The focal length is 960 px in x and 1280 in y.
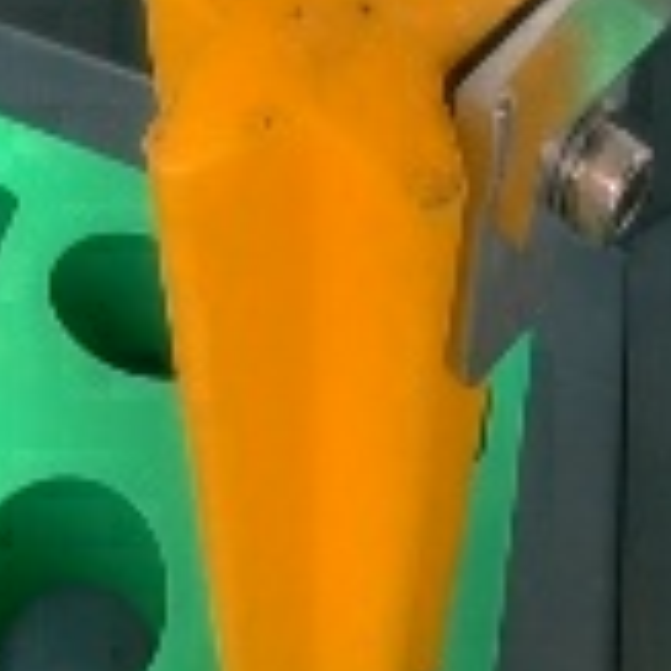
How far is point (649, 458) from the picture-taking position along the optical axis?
34.0 centimetres

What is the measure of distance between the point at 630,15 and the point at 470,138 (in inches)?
0.79

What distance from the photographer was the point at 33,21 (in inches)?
15.60

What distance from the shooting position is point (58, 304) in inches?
11.55

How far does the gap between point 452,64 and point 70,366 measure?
18.1cm

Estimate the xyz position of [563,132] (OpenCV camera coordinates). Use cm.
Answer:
(2.7, -1.8, 11.3)

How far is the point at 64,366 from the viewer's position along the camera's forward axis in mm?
271

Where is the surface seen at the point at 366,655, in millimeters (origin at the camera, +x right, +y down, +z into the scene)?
(6, 43, 172)

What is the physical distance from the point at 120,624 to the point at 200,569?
0.046 m

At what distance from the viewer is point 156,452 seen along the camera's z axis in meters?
0.264

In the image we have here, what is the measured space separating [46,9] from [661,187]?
0.254 meters

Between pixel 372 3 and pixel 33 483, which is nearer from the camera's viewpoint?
pixel 372 3

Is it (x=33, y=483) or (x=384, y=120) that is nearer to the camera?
(x=384, y=120)

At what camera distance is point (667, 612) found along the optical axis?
30.7 centimetres

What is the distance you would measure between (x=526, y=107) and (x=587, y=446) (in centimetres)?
25.4

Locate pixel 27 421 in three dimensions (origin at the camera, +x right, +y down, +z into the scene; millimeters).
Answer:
(-84, 18, 262)

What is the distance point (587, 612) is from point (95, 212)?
18.8 cm

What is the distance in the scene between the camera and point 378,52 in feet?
0.392

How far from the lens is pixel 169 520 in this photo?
0.255 meters

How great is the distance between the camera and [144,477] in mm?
260

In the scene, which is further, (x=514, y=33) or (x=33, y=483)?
(x=33, y=483)
